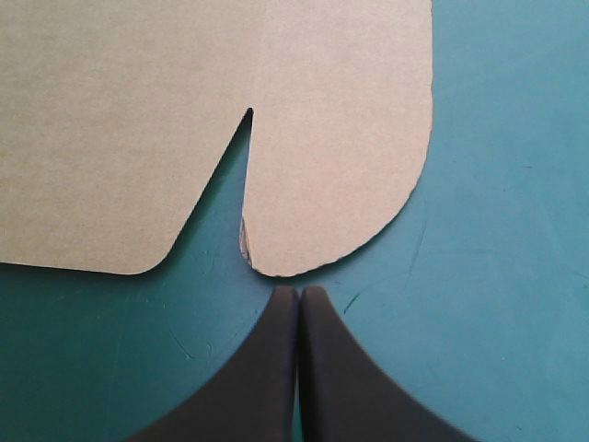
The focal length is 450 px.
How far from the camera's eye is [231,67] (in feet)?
0.89

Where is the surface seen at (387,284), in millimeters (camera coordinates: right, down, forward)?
(44, 39, 211)

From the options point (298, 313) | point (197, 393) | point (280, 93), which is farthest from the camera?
point (280, 93)

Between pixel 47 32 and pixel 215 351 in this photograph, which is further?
pixel 47 32

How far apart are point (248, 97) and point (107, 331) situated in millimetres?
143

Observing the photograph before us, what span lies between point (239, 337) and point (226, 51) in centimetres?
16.7

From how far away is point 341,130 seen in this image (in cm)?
24.7

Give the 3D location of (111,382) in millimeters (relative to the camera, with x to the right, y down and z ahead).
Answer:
(-79, 80, 200)

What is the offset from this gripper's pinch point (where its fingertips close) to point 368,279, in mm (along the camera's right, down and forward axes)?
(34, 5, 90)

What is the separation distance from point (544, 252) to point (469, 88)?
96mm

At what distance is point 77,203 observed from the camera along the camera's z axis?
9.43 inches

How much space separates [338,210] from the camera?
0.23 m

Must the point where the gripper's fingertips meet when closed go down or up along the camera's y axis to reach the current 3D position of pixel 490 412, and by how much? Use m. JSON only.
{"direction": "down", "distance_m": 0.055}

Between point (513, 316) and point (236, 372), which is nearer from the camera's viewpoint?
point (236, 372)

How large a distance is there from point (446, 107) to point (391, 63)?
0.04 m

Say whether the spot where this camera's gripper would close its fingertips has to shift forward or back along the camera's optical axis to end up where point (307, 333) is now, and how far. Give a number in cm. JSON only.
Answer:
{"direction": "back", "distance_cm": 2.8}

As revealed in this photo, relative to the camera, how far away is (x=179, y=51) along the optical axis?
0.27 m

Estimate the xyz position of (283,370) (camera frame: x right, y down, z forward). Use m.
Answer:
(-0.002, 0.030, 0.079)

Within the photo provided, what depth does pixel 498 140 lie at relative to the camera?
0.24m

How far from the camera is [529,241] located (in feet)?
0.71

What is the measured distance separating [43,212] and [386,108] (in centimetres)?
18.9

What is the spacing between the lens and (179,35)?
27.7 centimetres

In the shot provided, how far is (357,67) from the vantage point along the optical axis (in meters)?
0.26

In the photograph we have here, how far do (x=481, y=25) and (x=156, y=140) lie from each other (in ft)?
0.66

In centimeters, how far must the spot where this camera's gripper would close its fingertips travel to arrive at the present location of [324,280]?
9.2

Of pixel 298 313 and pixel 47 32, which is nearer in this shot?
pixel 298 313

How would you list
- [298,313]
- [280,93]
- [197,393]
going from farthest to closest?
[280,93] > [298,313] > [197,393]
